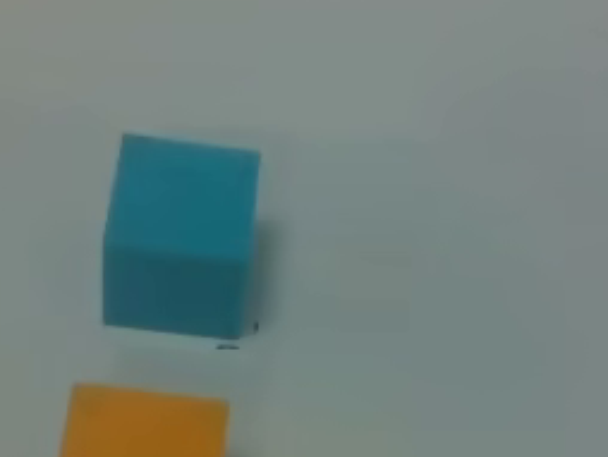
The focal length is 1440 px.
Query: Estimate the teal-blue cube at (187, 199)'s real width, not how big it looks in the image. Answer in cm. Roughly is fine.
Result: around 4 centimeters
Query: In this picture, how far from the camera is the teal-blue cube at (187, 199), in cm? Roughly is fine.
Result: around 40 centimeters
